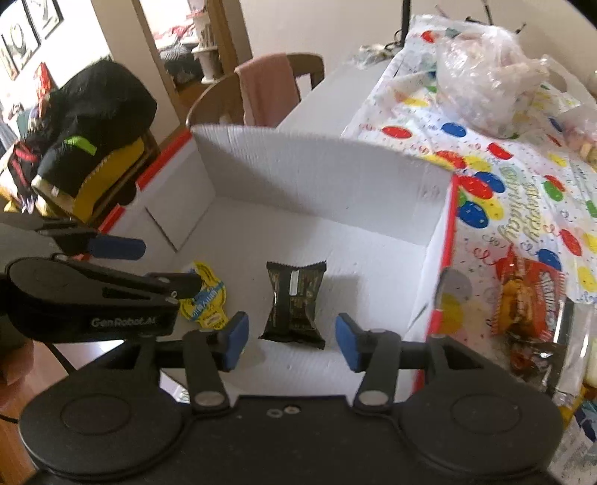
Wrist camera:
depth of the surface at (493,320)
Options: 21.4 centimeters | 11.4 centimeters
21.4 centimeters
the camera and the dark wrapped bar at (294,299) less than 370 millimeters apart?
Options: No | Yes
Yes
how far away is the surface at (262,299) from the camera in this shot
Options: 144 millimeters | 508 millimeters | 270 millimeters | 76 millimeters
270 millimeters
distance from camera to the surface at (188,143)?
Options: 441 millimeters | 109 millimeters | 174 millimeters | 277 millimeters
277 millimeters
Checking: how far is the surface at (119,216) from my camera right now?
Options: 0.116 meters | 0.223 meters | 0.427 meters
0.223 meters
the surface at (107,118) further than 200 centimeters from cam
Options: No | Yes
No
